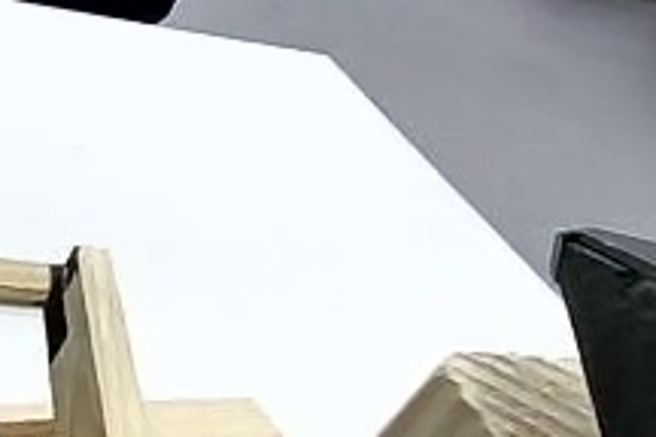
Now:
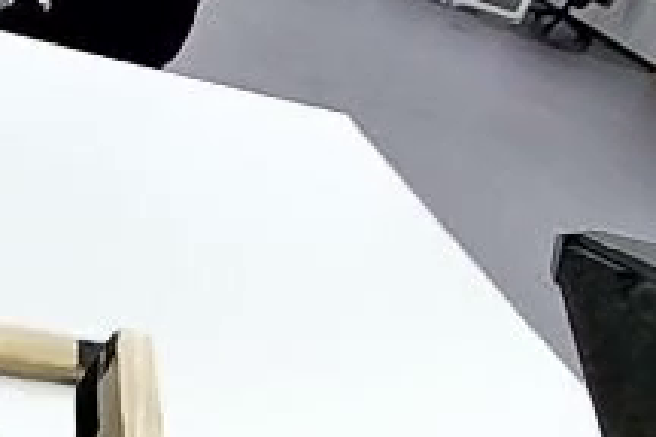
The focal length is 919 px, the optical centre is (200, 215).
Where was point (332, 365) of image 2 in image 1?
[305, 279]
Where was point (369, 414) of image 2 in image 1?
[339, 320]
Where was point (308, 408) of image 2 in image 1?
[279, 317]
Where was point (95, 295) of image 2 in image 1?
[73, 228]
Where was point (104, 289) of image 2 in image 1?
[82, 222]
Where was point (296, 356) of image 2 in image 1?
[269, 273]
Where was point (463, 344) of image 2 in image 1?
[436, 255]
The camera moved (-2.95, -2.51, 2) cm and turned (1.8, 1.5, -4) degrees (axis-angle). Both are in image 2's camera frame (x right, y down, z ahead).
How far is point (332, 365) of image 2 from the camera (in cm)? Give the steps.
Match in image 1: (305, 279)
Lens distortion: small
Without the rotation = (305, 279) rotated by (-1.8, -1.5, 4) degrees = (275, 314)
Disparity in x = 275 - 332 = -57 px
Pixels from centre = 275 - 200 = 75 px
Depth = (focal length × move right - pixels from centre × move ahead) / disparity = (919 × (-2.95) - 75 × 2) / (-57) = (-2711.05 - 150) / (-57) = -2861.05 / (-57) = 50.2 cm
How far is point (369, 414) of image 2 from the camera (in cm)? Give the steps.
Match in image 1: (339, 320)
Lens distortion: small
Without the rotation = (339, 320) rotated by (-1.8, -1.5, 4) degrees = (306, 358)
Disparity in x = 306 - 369 = -63 px
Pixels from centre = 306 - 200 = 106 px
Depth = (focal length × move right - pixels from centre × move ahead) / disparity = (919 × (-2.95) - 106 × 2) / (-63) = (-2711.05 - 212) / (-63) = -2923.05 / (-63) = 46.4 cm
